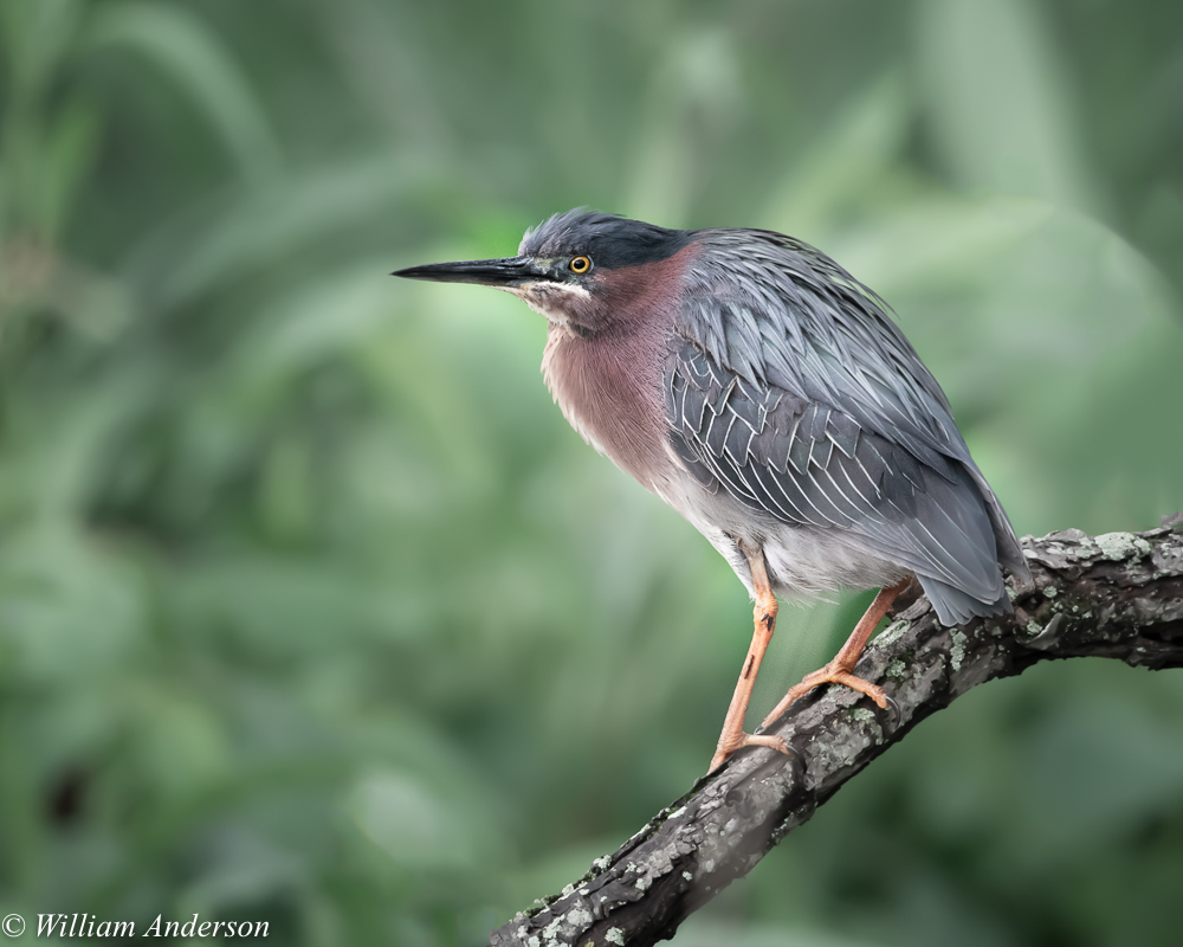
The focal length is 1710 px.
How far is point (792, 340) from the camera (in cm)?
74.7
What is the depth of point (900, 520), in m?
0.722
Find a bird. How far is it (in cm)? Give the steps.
Position in the image: (762, 420)
Edge pixels: (544, 221), (994, 614)
Apparent size = sqrt((994 - 544)^2 + (614 - 221)^2) = 597 px
Real size ≈ 26.0 cm
Distance = focal length * real size / apparent size = 1710 * 26.0 / 597 = 74.5 cm
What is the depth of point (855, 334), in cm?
74.9
